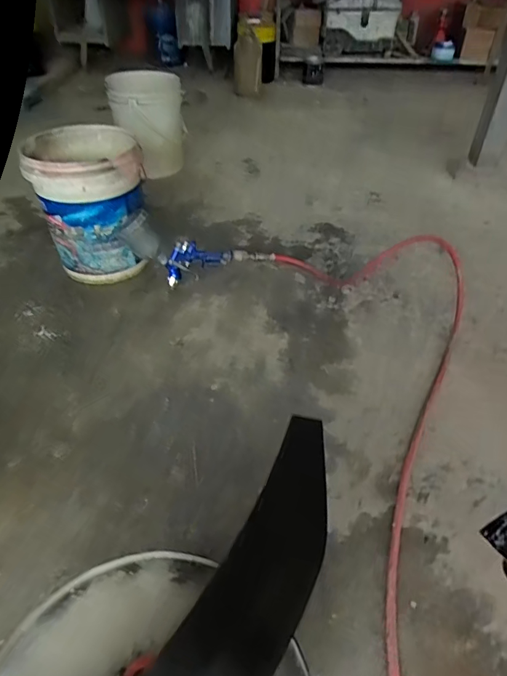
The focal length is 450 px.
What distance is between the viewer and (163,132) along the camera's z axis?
170.3 cm

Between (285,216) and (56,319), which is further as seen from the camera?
(285,216)

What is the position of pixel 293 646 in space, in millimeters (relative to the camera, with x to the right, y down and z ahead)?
(32, 251, 366)

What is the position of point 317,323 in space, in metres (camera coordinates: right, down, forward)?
(0.168, -0.038, 1.170)

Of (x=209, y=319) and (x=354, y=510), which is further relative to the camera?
(x=209, y=319)

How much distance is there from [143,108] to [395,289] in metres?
1.096

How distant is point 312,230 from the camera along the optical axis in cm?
154.4

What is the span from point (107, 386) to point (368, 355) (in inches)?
24.15

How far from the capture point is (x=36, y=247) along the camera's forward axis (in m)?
1.384

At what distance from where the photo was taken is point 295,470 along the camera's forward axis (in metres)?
0.433

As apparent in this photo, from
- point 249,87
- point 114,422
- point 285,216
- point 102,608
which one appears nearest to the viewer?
point 102,608

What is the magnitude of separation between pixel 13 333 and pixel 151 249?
0.401m

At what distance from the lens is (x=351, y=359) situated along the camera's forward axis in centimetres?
107.1

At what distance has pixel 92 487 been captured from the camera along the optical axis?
828 mm

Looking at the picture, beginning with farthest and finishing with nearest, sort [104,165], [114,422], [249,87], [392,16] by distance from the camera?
[249,87], [392,16], [104,165], [114,422]

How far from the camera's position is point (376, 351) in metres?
1.095

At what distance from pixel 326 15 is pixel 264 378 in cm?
206.4

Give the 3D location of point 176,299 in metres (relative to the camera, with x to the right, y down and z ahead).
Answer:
(-0.217, -0.109, 1.267)

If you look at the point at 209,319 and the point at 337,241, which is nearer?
the point at 209,319

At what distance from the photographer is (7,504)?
0.802 m

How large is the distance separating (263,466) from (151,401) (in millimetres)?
292

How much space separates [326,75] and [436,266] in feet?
5.900

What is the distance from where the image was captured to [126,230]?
1.117 m
